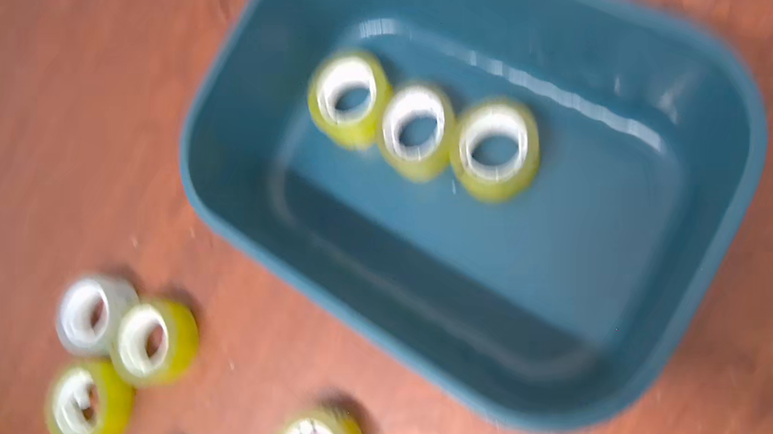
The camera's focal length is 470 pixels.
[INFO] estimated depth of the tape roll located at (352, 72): 27.6 centimeters
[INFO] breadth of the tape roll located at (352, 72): 4.7 centimeters
